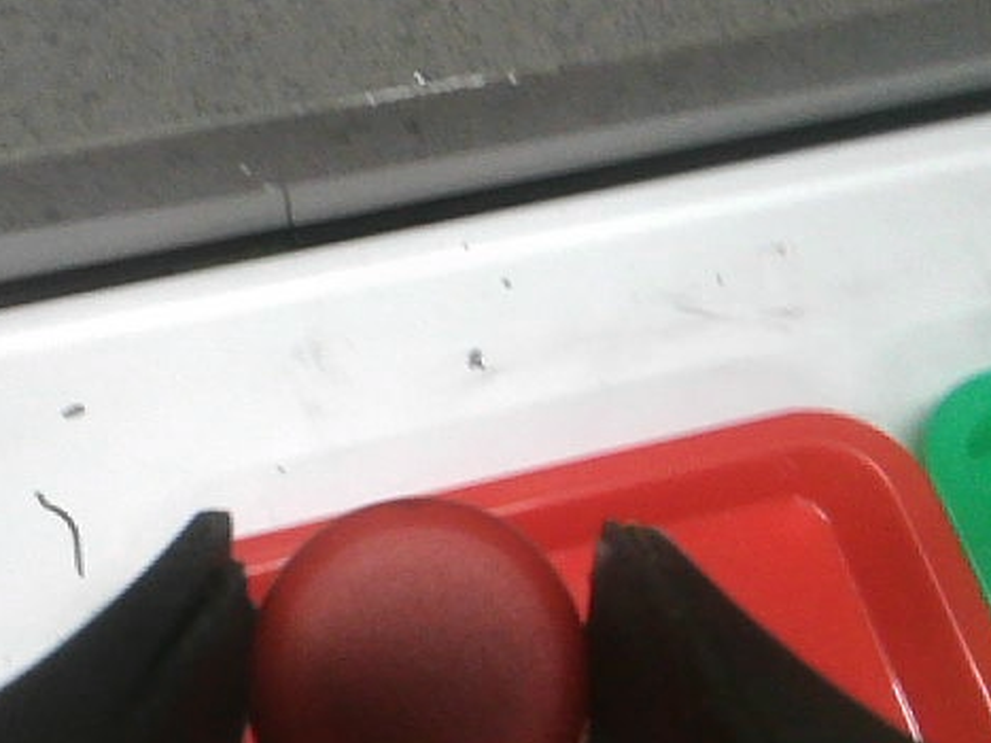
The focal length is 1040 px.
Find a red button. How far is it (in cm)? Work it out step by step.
Location: (419, 661)
Edge pixels: (253, 679), (584, 679)
Apparent size = 584 - 253 = 331 px
Actual size ≈ 3.6 cm
Depth = focal length * actual size / apparent size = 1040 * 3.6 / 331 = 11.3 cm
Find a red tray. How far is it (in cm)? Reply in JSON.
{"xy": [809, 516], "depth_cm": 35.9}
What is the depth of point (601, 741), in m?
0.115
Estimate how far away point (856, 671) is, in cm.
34.0
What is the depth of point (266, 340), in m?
0.385
